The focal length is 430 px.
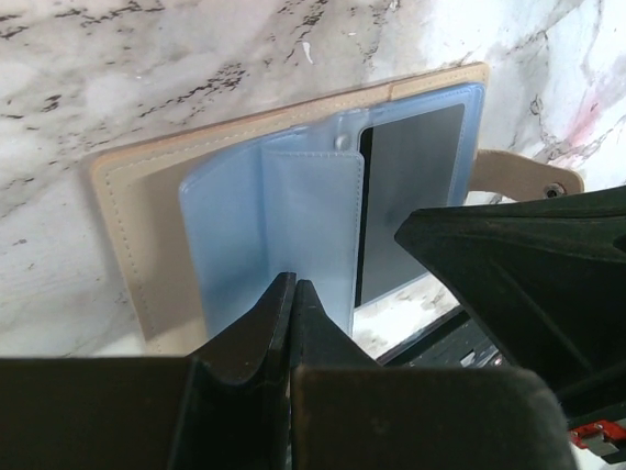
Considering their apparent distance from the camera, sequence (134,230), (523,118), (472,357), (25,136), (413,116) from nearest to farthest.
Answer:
(25,136) < (134,230) < (413,116) < (523,118) < (472,357)

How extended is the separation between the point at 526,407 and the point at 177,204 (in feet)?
0.36

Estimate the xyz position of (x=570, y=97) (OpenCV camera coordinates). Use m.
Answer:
(0.143, -0.077, 0.238)

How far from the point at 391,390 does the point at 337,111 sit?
124mm

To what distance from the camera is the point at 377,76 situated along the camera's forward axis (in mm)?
150

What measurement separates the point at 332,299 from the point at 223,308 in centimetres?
4.2

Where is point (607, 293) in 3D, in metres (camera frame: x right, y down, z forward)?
(0.086, 0.017, 0.125)

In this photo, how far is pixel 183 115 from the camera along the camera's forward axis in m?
0.12

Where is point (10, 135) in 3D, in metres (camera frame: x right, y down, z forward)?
(-0.068, -0.022, 0.096)

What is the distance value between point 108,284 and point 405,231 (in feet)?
0.35

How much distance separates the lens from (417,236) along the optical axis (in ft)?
0.55

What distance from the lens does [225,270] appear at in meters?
0.14

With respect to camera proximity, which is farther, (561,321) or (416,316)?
(416,316)

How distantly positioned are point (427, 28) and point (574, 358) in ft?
0.40

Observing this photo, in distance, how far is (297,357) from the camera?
0.08 meters

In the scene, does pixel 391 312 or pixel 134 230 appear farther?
pixel 391 312

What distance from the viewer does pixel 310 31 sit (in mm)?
127

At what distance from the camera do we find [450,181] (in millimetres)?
191

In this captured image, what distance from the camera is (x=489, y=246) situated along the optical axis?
146mm

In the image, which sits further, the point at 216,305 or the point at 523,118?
the point at 523,118

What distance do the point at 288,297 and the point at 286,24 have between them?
7.7 cm

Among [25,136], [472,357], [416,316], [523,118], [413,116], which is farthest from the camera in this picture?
[472,357]

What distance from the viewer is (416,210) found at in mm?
173
